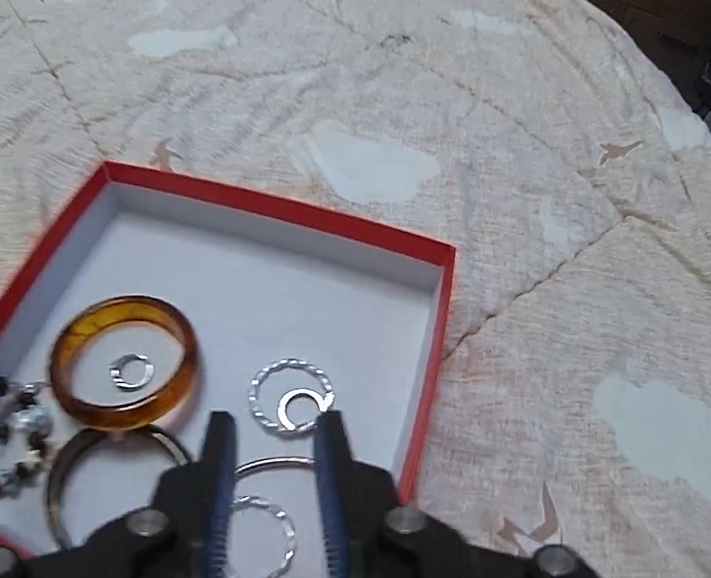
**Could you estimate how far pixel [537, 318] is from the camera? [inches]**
10.7 inches or so.

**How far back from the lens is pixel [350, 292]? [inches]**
It's 10.6 inches away.

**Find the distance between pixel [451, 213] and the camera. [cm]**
Roughly 31.1 centimetres from the viewpoint.

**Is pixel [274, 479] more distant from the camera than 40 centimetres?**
no

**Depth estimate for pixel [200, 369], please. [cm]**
About 23.3 centimetres.

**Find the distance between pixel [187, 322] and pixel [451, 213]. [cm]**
Best guess: 17.4 centimetres.

